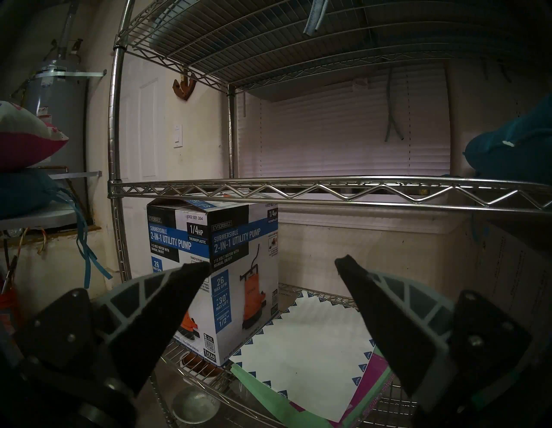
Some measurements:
Operator: depth of the surface at (x=357, y=159)
(Unit: inches) Write numbers in words.
Robot: Twenty-nine inches
Operator: depth of the surface at (x=104, y=127)
(Unit: inches) Write numbers in words.
Robot: Fifty-nine inches
Operator: depth of the surface at (x=381, y=58)
(Unit: inches) Write numbers in words.
Robot: Twenty-two inches
Operator: depth of the surface at (x=148, y=145)
(Unit: inches) Write numbers in words.
Robot: Forty-nine inches
